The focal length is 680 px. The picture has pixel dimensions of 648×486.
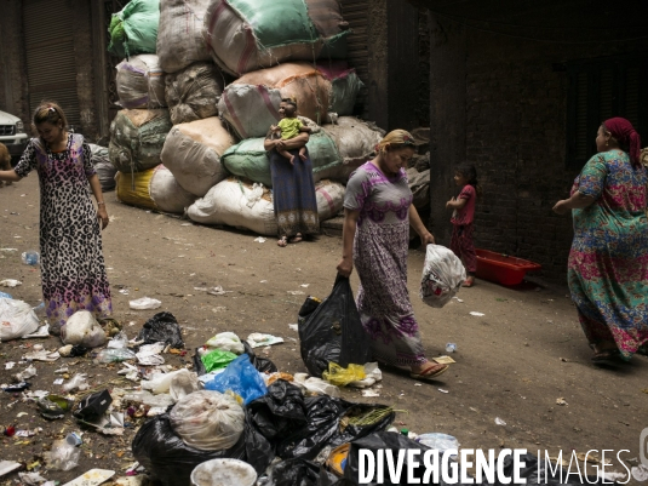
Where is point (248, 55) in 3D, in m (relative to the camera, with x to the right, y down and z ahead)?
(-0.97, -2.42, 8.76)

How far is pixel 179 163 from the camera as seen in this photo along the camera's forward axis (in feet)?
29.0

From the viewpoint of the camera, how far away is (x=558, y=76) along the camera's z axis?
6662 mm

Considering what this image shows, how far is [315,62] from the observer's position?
31.7 ft

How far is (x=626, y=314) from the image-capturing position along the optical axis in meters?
4.72

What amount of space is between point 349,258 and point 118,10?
1168 cm

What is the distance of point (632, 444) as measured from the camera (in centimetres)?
364

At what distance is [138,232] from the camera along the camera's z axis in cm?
865

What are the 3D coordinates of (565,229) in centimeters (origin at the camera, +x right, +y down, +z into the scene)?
(238, -13, 677)

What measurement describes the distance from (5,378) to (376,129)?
21.8 ft

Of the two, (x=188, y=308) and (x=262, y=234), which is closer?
(x=188, y=308)

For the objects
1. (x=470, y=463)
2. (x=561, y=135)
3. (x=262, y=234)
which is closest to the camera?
(x=470, y=463)

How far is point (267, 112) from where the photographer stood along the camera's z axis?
28.0 feet

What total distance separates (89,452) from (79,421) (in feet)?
0.89

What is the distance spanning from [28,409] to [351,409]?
1735 millimetres

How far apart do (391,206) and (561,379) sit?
165 centimetres

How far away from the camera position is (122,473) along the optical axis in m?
3.10

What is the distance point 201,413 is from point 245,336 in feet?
6.35

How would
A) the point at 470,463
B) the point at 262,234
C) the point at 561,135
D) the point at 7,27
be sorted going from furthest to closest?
the point at 7,27
the point at 262,234
the point at 561,135
the point at 470,463

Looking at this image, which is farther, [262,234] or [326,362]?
[262,234]

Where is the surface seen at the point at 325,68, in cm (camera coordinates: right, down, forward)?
(2, -250, 977)

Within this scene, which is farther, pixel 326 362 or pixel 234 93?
pixel 234 93

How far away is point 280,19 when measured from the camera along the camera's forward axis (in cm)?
876
